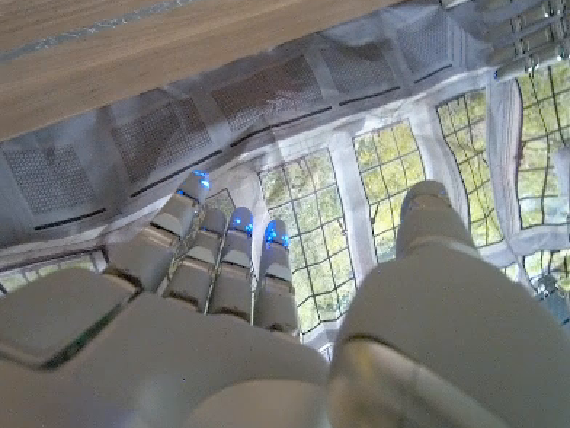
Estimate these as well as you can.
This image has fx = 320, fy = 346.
camera to pixel (156, 112) distance pls
=> approximately 603mm
How far is pixel (503, 118) from where the picture was taken?
=> approximately 876mm
Can you estimate how far pixel (524, 255) is from pixel (10, 72)?
=> approximately 1190mm
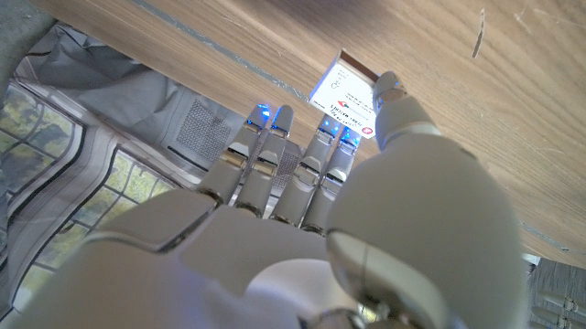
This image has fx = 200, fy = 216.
camera to pixel (531, 211) distance pls
=> approximately 363mm
How far is pixel (107, 77) from where the picture was taken?
=> approximately 458mm
Can you estimate how far pixel (535, 139) is from pixel (469, 55)?
=> approximately 131mm
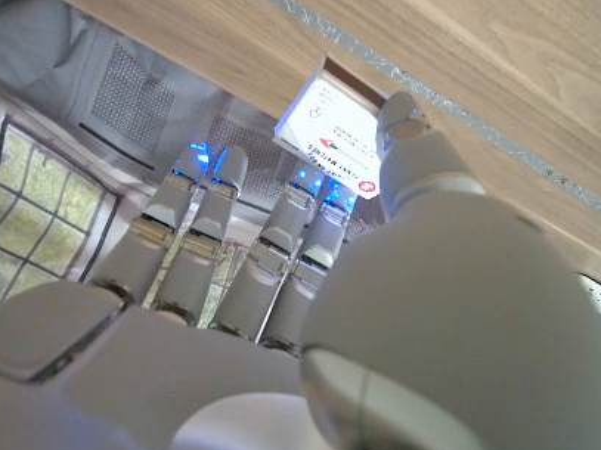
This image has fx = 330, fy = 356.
camera to the matchbox at (332, 135) distance pls
=> approximately 135mm
How far is pixel (242, 214) from where the picture was taken?
=> approximately 534mm
Can you estimate how far pixel (14, 129) is from the matchbox at (332, 135)?
=> approximately 482mm
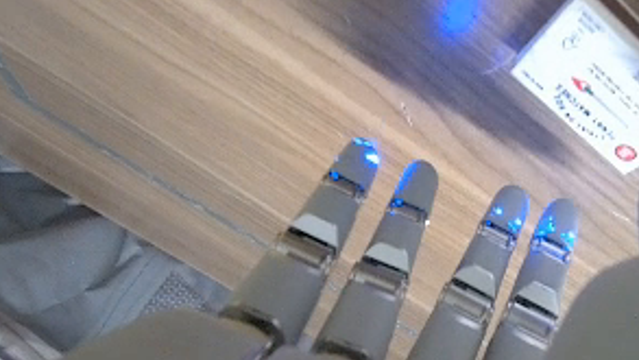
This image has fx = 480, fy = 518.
camera to pixel (422, 284) distance pls
=> approximately 358mm
How far is pixel (406, 20) from where the picture was taken?
=> approximately 189mm
Can you estimate how far pixel (131, 186) is from pixel (502, 57)?
=> approximately 454mm
